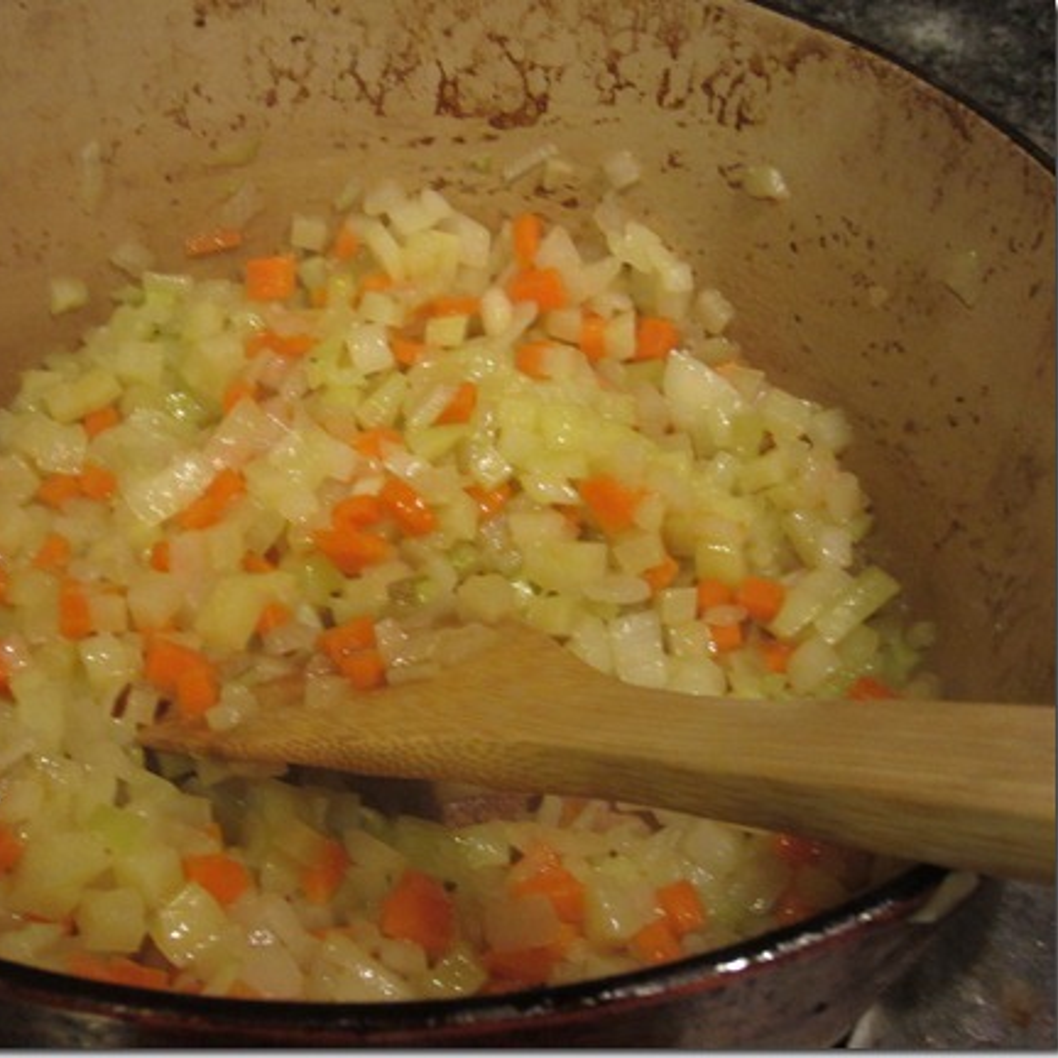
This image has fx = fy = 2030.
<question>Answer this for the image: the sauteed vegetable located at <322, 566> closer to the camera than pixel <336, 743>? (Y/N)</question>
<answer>N</answer>
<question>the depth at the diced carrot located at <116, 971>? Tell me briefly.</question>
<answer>Approximately 31.7 cm.</answer>
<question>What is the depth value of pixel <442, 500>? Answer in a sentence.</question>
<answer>The camera is 38.9 cm from pixel <442, 500>.</answer>
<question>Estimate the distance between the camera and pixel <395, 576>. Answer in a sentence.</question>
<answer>That's 38.1 cm.</answer>
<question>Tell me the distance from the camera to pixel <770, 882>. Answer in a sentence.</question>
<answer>That's 33.7 cm.</answer>
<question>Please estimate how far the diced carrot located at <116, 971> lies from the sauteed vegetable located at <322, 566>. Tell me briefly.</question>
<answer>Around 9.6 cm.</answer>
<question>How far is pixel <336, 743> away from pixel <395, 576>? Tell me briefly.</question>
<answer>Approximately 5.7 cm.</answer>
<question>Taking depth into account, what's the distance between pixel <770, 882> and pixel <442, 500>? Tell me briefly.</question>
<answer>Straight line: 9.7 cm.</answer>
